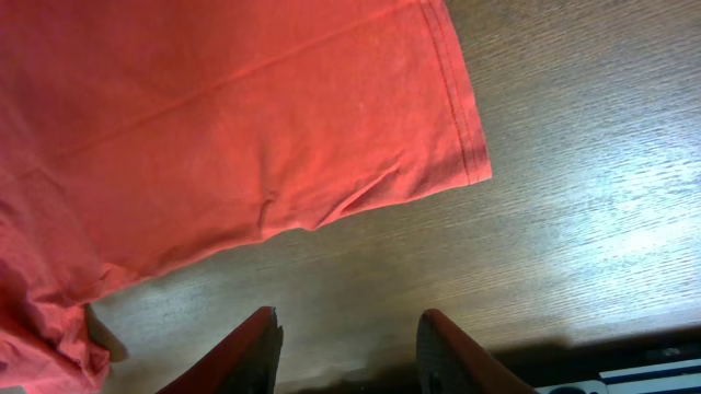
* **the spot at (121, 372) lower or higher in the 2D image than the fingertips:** lower
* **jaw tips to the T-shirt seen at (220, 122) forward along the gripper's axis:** 19 cm
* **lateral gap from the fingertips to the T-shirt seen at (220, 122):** left: 10 cm
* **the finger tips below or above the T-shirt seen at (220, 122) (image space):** below
